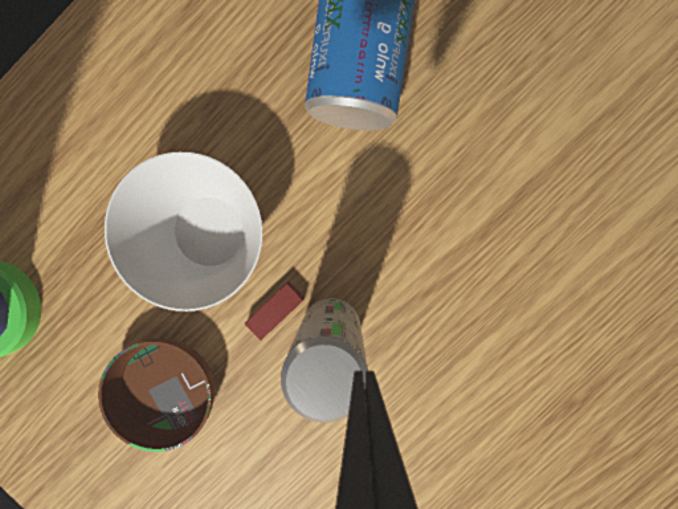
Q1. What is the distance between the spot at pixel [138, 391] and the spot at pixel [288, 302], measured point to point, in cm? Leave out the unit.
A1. 16.5

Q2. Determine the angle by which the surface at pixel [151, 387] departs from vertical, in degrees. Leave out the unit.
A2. 90

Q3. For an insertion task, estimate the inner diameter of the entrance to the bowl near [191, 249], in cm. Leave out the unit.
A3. 11.8

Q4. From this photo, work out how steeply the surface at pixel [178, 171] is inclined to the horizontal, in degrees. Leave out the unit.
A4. 64

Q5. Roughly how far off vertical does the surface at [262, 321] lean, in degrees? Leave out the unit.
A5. 90

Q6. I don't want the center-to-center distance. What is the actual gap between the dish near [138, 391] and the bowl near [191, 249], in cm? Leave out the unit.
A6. 4.9

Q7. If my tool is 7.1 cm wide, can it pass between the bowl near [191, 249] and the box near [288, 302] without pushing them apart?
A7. no

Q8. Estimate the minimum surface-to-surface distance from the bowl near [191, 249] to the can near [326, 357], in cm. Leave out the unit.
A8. 5.4

